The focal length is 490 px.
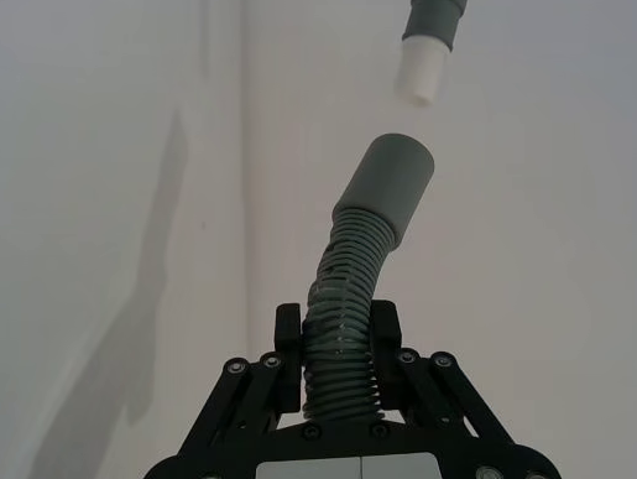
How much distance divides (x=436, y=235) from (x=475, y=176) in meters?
0.08

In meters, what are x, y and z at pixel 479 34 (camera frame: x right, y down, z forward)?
(0.171, -0.218, 0.524)

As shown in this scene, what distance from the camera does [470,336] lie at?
534 millimetres

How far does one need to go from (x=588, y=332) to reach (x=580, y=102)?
25.8 centimetres

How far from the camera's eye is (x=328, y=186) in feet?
1.73

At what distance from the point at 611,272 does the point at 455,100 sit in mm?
265

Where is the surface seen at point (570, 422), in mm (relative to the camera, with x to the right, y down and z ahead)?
(292, 212, 550)

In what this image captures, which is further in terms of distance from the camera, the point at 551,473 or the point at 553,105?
the point at 553,105

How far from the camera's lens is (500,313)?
0.53m

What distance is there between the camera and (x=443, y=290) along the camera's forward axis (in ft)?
1.74

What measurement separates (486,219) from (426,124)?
4.79 inches

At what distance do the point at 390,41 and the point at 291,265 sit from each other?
26.4cm

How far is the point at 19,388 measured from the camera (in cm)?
12.2

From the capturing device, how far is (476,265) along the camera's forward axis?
0.53 m

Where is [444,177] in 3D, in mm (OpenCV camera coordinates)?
(135, -66, 523)

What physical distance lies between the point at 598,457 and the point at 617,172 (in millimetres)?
332

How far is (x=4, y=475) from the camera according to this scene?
11.8cm

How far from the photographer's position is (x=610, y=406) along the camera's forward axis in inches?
21.77

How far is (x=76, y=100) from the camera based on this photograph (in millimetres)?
146

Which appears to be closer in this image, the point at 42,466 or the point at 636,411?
the point at 42,466

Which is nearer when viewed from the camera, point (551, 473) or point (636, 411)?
point (551, 473)
